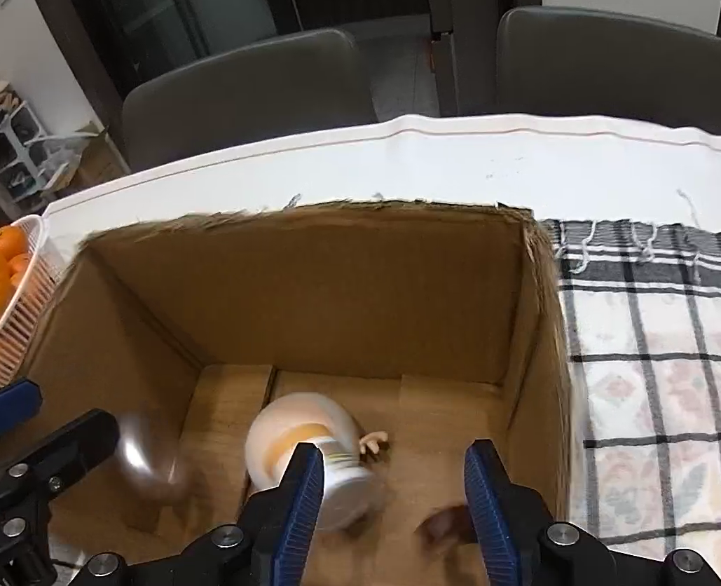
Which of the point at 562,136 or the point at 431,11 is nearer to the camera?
the point at 562,136

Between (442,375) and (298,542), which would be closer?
(298,542)

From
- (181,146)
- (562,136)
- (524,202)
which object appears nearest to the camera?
(524,202)

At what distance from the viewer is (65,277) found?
19.3 cm

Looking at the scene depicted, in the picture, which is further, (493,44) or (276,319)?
(493,44)

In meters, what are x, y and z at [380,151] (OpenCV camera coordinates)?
(0.020, -0.152, 0.447)

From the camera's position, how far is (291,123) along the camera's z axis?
1.684ft

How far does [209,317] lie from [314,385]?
0.08 m

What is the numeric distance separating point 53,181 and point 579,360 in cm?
177.8

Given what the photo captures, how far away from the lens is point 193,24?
1.20 metres

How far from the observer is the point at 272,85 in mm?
491

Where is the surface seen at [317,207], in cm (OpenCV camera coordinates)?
(-1.7, -3.4, 17.0)

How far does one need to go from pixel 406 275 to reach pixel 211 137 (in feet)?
1.54

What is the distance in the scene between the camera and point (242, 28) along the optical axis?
1216mm

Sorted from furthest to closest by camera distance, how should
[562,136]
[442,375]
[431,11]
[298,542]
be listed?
[431,11], [562,136], [442,375], [298,542]

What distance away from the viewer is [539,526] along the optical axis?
7.0 cm

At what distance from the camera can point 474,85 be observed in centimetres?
142.3

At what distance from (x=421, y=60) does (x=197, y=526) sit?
2497 millimetres

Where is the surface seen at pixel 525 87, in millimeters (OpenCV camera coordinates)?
(196, -259, 463)

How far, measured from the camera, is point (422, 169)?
1.358 feet

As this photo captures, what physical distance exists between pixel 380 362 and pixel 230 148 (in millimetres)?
404

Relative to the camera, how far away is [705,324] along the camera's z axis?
248 mm

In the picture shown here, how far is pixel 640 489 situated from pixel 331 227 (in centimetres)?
22.8
